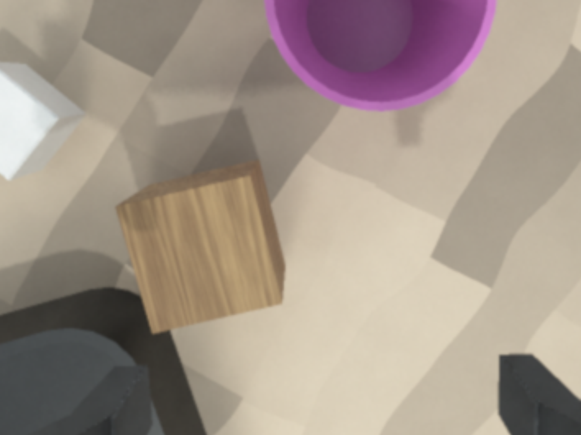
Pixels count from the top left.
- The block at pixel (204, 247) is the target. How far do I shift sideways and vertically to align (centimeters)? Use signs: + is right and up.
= -4.5, +1.9
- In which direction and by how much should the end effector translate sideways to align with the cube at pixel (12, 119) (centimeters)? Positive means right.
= -12.2
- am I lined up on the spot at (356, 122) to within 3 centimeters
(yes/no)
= no
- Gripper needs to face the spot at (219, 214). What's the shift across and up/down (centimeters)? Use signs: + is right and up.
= -3.9, +3.1
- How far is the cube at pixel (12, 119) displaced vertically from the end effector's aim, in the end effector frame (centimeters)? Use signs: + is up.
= +6.7
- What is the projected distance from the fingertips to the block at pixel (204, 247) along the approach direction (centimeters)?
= 7.8
